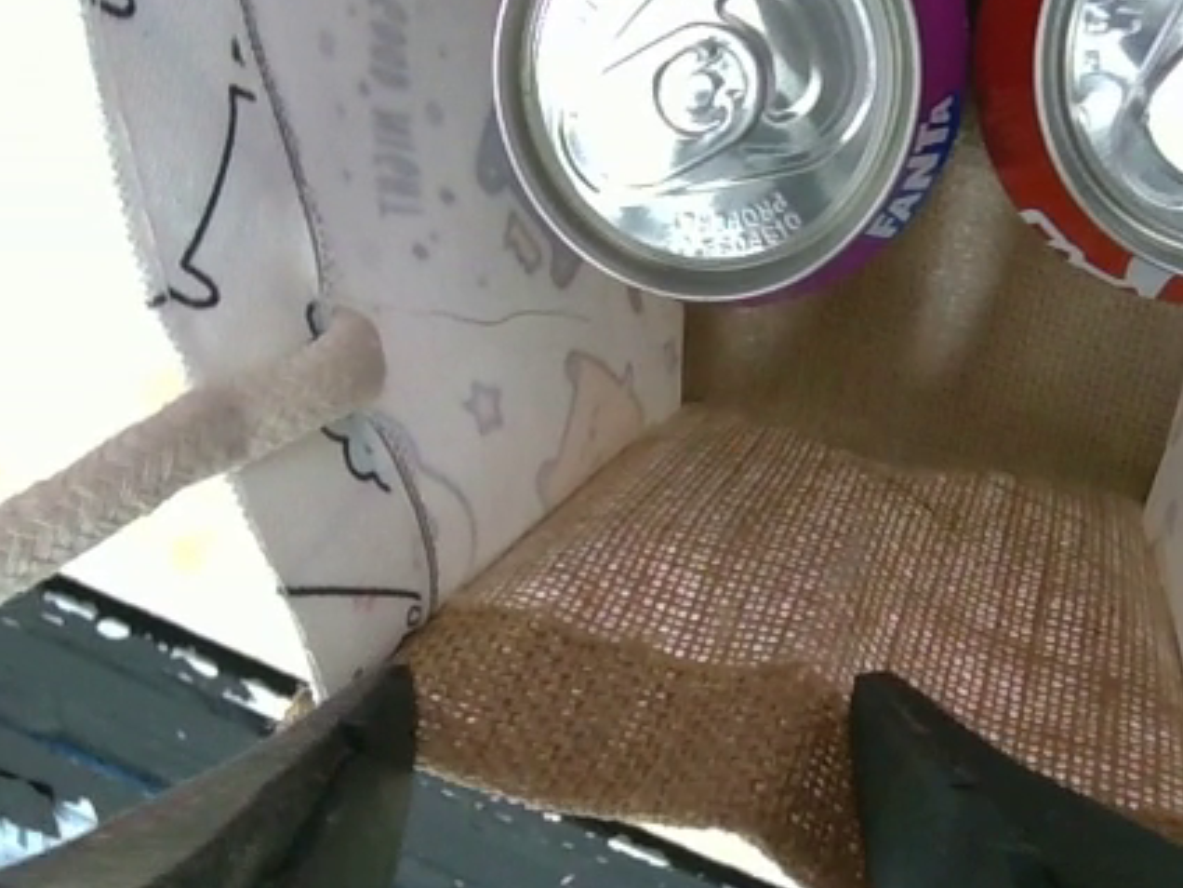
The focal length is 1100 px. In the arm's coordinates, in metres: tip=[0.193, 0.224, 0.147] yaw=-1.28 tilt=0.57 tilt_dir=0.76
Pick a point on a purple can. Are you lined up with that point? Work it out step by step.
Purple can: at (735, 23)
Spot straight below the gripper: (676, 613)
Error right in the picture ≈ 0.007 m
Error up in the picture ≈ 0.082 m
Picture right, in the arm's axes = (cos(yaw), sin(yaw)) = (cos(-1.28), sin(-1.28)) = (0.287, -0.958)
Picture up, in the arm's axes = (-sin(yaw), cos(yaw)) = (0.958, 0.287)
Move = error right · picture right + error up · picture up = 0.007 · (0.287, -0.958) + 0.082 · (0.958, 0.287) = (0.081, 0.017) m
Target = tip + move = (0.193, 0.224) + (0.081, 0.017) = (0.274, 0.241) m
Length of the move = √(0.081² + 0.017²) = 0.083 m
Lined up (within 0.02 m)? 0.083 ≥ 0.02, so no
